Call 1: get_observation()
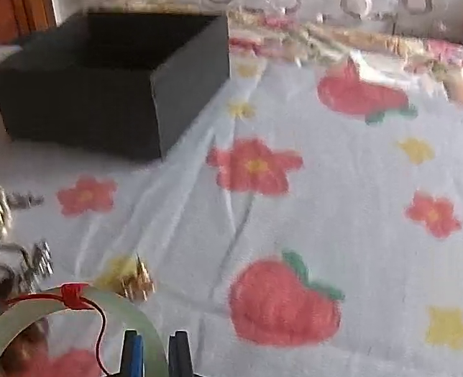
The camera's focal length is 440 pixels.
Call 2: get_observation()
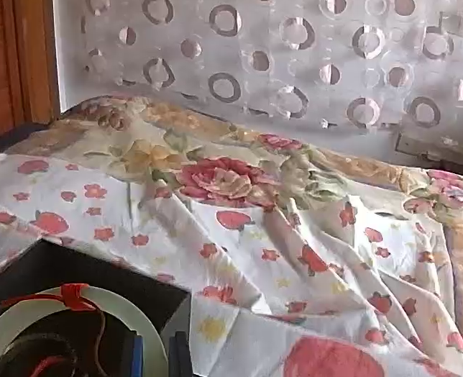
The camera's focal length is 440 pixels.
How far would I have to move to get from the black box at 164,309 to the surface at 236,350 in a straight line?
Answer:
0.068 m
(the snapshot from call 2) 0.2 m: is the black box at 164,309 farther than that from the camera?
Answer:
Yes
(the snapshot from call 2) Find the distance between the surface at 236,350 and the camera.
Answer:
0.307 m
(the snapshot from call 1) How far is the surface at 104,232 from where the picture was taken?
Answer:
0.214 m
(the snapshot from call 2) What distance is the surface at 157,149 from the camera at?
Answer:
1.180 m
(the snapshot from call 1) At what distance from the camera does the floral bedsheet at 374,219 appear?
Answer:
0.228 m
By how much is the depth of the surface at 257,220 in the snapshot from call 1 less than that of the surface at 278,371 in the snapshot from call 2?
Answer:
0.068 m
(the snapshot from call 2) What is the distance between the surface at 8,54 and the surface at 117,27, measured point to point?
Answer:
0.982 m
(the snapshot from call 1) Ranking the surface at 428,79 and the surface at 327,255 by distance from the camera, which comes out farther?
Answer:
The surface at 428,79
